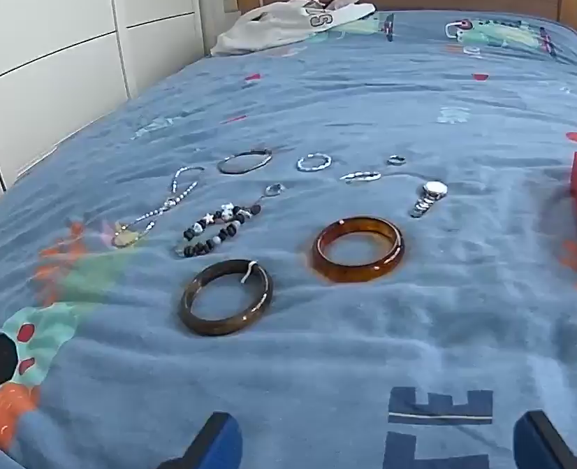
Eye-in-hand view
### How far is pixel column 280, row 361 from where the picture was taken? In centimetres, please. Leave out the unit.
26.4

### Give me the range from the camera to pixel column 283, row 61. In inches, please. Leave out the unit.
46.2

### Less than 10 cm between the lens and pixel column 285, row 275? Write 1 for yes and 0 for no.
0

